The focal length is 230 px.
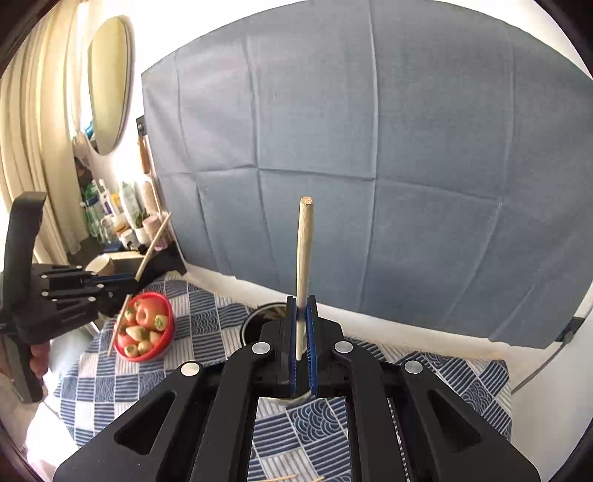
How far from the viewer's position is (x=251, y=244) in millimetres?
509

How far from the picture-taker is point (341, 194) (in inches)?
13.92

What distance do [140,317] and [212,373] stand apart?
17.63 inches

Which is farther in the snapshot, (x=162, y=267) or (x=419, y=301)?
(x=162, y=267)

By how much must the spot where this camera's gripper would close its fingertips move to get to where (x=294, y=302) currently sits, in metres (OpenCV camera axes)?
(-0.002, -0.008, -0.014)

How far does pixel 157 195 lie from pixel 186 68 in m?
0.38

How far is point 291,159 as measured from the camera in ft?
1.18

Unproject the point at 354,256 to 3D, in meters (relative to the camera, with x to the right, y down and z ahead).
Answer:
(0.107, 0.018, 0.405)

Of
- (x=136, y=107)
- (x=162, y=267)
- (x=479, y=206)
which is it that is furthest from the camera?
(x=162, y=267)

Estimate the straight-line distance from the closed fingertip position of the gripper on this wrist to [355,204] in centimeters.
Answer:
26.3

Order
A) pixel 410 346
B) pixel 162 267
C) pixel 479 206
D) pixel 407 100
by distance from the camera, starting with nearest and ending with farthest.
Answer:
1. pixel 407 100
2. pixel 479 206
3. pixel 410 346
4. pixel 162 267

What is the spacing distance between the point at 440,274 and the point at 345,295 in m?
0.20

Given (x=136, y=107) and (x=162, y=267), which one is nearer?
(x=136, y=107)

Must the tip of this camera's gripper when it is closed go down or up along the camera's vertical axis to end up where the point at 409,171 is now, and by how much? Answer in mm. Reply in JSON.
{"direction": "up", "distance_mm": 145}

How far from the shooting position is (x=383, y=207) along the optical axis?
333 mm

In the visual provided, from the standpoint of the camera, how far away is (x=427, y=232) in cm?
31.8

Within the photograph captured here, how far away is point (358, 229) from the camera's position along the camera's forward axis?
1.228 feet

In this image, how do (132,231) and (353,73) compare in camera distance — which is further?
(132,231)

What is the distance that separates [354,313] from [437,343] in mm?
210

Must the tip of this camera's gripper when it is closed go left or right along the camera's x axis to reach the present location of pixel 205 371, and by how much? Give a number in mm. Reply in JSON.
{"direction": "left", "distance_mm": 33}

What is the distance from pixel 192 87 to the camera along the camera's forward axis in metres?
0.35

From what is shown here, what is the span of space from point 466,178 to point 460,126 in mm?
74

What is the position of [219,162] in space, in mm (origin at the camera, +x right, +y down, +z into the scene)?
(-157, -171, 426)

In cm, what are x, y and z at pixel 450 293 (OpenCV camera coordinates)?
(29.0, 8.7, 35.0)

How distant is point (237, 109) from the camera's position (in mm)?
348

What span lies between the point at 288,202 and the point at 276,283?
22.6 centimetres

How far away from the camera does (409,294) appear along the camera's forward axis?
396 mm
